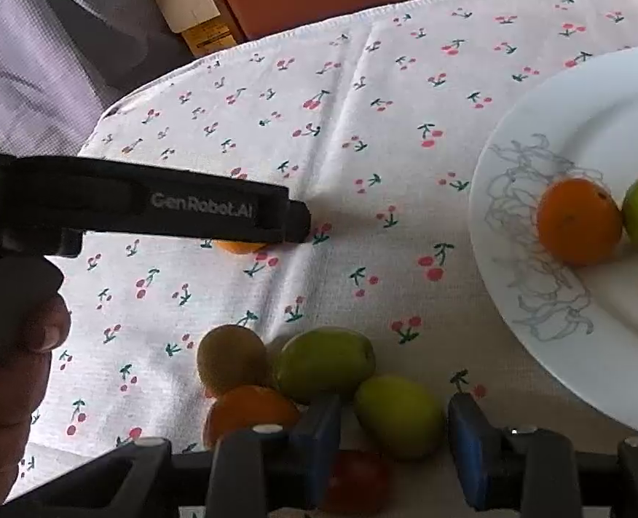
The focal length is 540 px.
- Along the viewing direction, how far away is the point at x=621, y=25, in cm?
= 25.8
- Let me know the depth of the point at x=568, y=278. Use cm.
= 16.8
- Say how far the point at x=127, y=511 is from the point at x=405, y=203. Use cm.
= 19.0
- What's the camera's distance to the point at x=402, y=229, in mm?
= 226
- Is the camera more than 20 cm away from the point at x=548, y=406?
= no
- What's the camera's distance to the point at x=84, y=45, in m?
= 0.525
